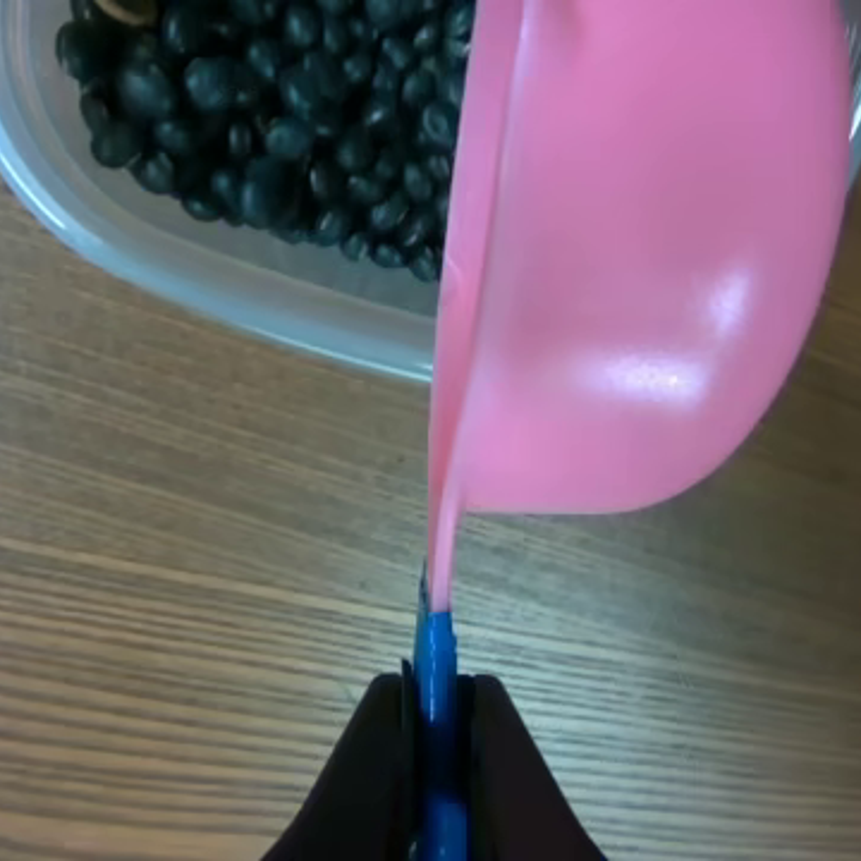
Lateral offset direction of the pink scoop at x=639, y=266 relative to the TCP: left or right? That's right.
